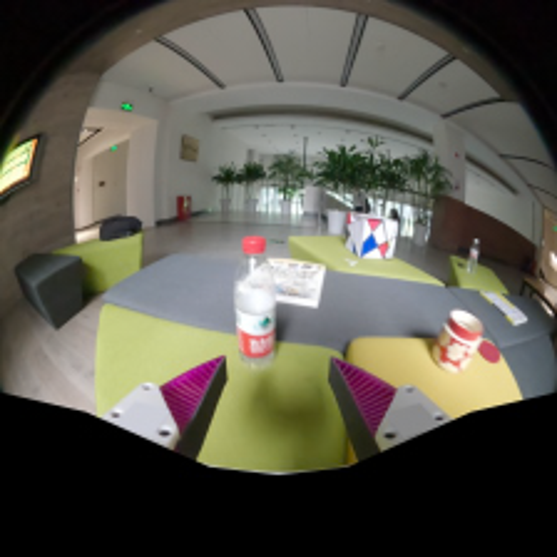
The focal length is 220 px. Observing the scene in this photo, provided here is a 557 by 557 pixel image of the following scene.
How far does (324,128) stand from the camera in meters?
5.635

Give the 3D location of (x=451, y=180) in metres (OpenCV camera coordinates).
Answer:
(3.530, -1.995, 2.984)

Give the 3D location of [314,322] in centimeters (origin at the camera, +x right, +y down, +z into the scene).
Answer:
(8.7, 10.8, 51.9)

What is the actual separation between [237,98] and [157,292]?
5310 millimetres

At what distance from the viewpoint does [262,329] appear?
13.10 inches

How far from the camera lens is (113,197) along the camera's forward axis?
542.8 centimetres

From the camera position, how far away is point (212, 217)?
17.386 feet

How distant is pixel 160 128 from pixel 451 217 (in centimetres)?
654.2

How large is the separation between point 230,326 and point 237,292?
0.190 metres

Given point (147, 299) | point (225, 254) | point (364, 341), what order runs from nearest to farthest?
1. point (364, 341)
2. point (147, 299)
3. point (225, 254)

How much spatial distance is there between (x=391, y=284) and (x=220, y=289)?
0.626 meters

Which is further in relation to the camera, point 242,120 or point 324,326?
point 242,120

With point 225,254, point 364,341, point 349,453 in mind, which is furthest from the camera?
point 225,254

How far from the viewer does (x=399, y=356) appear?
335 millimetres

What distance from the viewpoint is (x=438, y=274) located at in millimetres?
2172

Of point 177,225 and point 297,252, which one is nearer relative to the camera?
point 297,252

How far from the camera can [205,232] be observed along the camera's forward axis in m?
3.548

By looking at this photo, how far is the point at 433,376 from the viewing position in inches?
10.68

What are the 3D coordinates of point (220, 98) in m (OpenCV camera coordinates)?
(-1.380, -4.213, 3.604)

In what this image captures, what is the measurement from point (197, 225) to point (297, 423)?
15.205ft

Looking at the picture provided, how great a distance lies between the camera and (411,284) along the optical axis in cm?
77.6

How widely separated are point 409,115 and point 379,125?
50.29 inches

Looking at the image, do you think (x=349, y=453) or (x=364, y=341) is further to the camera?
(x=364, y=341)
